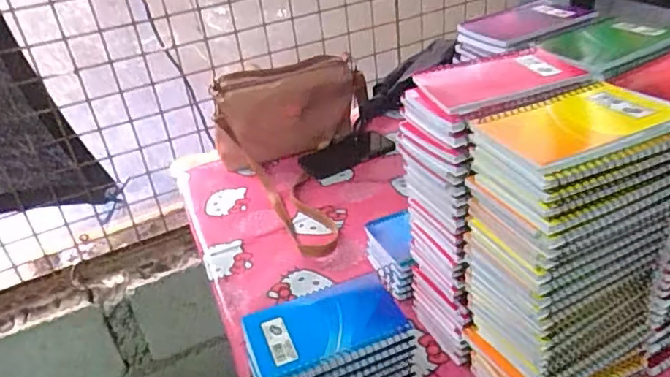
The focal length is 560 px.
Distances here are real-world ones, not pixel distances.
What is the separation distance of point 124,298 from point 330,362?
76.0cm

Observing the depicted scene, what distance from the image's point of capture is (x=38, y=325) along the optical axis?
102.4cm

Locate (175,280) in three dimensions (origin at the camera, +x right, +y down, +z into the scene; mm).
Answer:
(-319, 185, 1115)

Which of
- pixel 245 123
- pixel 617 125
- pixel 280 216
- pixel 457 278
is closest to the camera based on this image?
pixel 617 125

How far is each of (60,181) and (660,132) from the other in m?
0.93

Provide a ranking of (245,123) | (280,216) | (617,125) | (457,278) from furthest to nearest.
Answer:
(245,123)
(280,216)
(457,278)
(617,125)

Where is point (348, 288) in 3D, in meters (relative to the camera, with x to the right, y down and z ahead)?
(0.013, 0.092, 0.512)

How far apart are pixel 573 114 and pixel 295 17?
2.313ft

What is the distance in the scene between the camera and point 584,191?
0.38 metres

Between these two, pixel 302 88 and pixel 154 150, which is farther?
pixel 154 150

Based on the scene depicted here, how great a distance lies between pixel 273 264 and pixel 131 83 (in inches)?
17.84

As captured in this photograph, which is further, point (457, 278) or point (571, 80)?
point (457, 278)

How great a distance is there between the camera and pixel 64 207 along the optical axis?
1.00m

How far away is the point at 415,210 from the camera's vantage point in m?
0.57

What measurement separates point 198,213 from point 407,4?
0.60 metres

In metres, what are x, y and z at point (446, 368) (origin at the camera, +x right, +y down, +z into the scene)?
(0.117, 0.188, 0.582)

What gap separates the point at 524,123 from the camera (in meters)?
0.43

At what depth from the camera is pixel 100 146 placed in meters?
1.00

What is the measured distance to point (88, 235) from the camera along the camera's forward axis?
105.6cm

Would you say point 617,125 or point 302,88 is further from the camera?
point 302,88

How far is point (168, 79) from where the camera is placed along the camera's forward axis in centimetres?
99.7

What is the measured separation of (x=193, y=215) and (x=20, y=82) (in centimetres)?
37.0

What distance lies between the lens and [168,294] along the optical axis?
3.653ft
